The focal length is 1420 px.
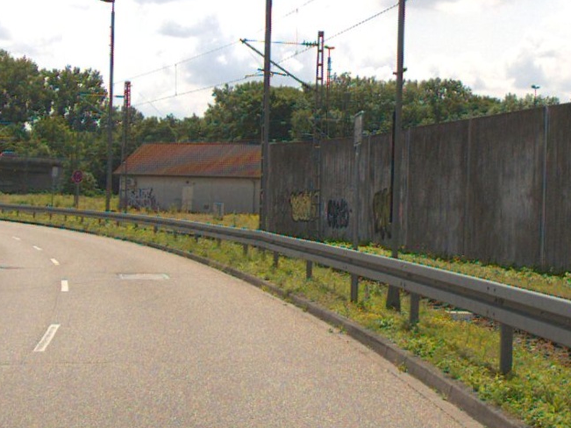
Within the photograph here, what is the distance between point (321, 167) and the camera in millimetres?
53464

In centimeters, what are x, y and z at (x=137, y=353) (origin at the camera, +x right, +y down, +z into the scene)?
(-148, 133, 1418)

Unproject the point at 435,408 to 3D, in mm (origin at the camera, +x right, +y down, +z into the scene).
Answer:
(1114, 1380, 10574)

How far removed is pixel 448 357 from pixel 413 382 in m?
0.89

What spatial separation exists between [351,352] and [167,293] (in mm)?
9334

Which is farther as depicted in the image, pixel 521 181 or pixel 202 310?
pixel 521 181

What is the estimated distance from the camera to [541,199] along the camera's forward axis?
118ft

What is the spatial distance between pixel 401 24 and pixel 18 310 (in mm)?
6476

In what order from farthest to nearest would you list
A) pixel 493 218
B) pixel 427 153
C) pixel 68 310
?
pixel 427 153
pixel 493 218
pixel 68 310

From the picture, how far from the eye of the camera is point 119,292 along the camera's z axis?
23300mm

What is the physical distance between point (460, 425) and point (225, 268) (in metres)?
20.6

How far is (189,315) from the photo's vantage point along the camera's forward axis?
18.8 meters

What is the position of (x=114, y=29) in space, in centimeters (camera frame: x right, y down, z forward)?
(-796, -818, 6560)

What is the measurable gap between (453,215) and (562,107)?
27.9 feet

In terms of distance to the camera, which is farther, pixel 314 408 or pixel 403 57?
pixel 403 57

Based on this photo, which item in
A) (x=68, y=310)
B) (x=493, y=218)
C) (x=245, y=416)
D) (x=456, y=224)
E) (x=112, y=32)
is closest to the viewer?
(x=245, y=416)

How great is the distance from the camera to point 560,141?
34.8 m

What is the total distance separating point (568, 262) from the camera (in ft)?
112

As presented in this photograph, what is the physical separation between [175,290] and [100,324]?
637 cm

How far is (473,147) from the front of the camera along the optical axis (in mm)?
41148

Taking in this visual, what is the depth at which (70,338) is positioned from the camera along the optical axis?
15.5 m

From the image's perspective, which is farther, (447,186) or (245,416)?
(447,186)

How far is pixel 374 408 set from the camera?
10551 millimetres
